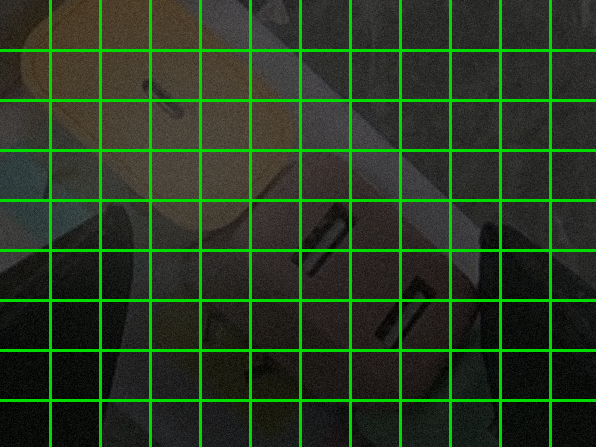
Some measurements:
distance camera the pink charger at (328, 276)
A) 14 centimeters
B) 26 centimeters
A) 14 centimeters
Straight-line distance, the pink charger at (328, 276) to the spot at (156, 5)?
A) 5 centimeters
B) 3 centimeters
A) 5 centimeters
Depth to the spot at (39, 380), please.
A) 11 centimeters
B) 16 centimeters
A) 11 centimeters
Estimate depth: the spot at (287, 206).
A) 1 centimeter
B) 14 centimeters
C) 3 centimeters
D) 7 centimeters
B) 14 centimeters
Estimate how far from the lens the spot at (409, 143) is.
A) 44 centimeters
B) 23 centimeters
B) 23 centimeters
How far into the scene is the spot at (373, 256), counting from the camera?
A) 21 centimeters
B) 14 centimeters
B) 14 centimeters
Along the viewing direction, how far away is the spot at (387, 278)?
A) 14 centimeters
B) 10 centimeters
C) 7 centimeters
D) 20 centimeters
A) 14 centimeters
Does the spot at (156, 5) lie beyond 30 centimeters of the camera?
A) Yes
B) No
B) No
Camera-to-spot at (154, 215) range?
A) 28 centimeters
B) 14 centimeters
B) 14 centimeters
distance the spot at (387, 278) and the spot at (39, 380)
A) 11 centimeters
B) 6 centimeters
B) 6 centimeters
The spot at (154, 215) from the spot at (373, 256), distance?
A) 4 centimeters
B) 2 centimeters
A) 4 centimeters
